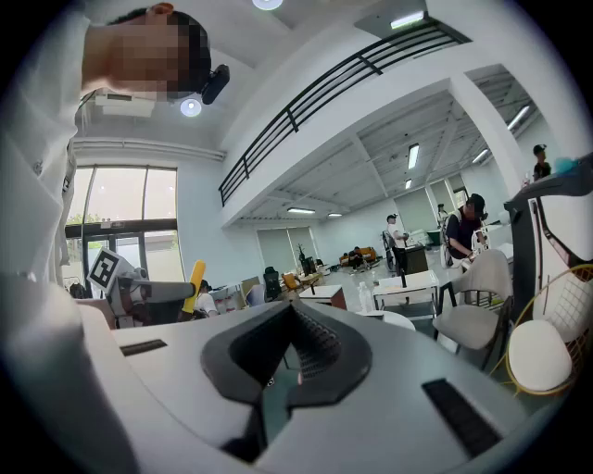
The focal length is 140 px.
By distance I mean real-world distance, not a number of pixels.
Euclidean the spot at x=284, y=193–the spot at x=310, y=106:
6 feet
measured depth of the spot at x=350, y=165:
9 feet
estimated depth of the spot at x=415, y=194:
15 feet
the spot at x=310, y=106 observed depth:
6 feet
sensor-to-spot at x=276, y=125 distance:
8 feet
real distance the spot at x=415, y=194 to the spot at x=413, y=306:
17 feet
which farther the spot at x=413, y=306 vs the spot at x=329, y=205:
The spot at x=329, y=205
